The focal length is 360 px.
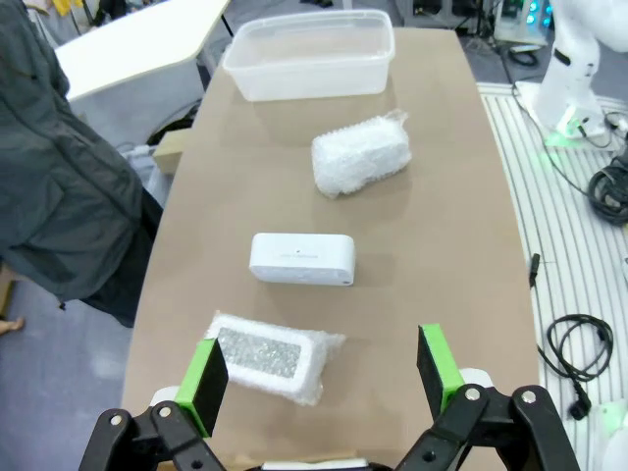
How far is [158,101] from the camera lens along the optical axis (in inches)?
90.37

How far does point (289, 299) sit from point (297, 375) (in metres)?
0.129

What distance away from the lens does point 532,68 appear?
1.939 metres

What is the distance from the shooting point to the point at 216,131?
67.7cm

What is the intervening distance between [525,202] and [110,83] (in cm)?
116.5

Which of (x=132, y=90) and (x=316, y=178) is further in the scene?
(x=132, y=90)

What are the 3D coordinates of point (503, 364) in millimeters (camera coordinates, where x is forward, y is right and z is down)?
(408, 248, 163)

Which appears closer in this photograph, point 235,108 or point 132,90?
point 235,108

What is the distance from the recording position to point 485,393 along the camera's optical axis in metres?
0.092

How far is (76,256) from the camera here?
1.930 feet

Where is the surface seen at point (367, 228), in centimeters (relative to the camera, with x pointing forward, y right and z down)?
(53.0, 7.6, -2.0)

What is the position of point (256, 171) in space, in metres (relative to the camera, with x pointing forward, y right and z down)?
(0.612, -0.105, -0.123)

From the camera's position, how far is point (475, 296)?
457mm

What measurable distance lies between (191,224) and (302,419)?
360 mm

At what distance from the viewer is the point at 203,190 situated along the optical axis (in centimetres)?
60.9

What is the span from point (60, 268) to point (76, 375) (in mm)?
1225

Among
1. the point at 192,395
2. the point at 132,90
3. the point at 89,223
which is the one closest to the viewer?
the point at 192,395

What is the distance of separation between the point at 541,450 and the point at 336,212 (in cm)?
49.5

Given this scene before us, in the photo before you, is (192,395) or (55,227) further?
(55,227)

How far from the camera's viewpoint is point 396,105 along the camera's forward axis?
2.103 ft

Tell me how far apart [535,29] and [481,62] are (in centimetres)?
77.9

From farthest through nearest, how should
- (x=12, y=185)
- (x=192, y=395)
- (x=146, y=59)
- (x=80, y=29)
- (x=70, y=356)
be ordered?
1. (x=80, y=29)
2. (x=70, y=356)
3. (x=146, y=59)
4. (x=12, y=185)
5. (x=192, y=395)

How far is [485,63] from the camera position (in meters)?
2.001
